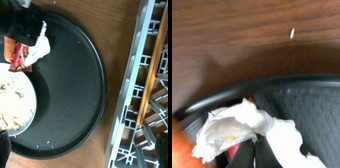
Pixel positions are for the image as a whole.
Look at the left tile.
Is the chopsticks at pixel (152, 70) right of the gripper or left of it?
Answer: right
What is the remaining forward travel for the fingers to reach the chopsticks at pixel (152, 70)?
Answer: 20.8 cm
